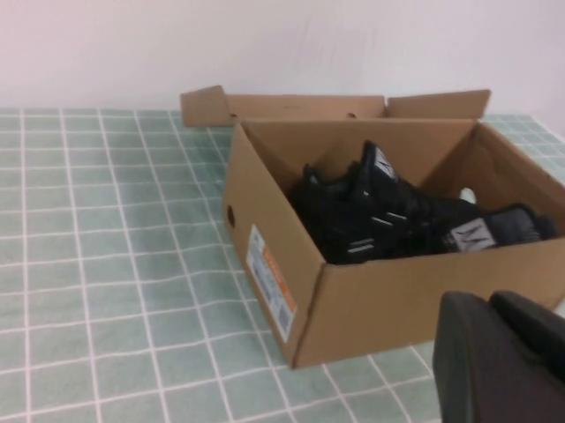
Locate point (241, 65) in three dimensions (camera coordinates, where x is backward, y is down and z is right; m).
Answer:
(-0.744, -0.215, -0.052)

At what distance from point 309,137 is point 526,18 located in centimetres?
52.2

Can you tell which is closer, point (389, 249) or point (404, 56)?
point (389, 249)

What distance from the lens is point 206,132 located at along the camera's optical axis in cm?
72.5

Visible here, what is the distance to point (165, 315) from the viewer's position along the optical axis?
467 mm

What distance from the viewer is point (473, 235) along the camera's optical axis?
0.473 metres

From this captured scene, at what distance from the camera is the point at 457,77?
0.881 m

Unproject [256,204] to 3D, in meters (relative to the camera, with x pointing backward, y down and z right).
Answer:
(-0.473, -0.013, -0.020)

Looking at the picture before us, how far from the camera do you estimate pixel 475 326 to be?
0.098 m

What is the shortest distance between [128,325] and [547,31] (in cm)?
80.8

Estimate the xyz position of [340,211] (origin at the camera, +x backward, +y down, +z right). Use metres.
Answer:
(-0.502, -0.008, 0.058)

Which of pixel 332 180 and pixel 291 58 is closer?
pixel 332 180

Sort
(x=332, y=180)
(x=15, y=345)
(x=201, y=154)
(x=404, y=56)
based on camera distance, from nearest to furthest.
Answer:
(x=15, y=345), (x=332, y=180), (x=201, y=154), (x=404, y=56)

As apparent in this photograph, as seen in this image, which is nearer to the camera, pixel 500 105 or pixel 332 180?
pixel 332 180

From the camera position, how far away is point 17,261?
0.486 m

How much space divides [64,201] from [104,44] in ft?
0.736

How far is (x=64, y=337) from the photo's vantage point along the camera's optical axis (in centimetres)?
43.2

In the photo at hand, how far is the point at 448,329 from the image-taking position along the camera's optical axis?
0.348 feet

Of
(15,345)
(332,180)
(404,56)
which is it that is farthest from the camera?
(404,56)

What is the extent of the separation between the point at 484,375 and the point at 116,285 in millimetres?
443

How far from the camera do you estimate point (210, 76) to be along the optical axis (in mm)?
741

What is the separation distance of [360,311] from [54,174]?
1.238ft

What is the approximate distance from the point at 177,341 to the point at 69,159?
0.953 ft
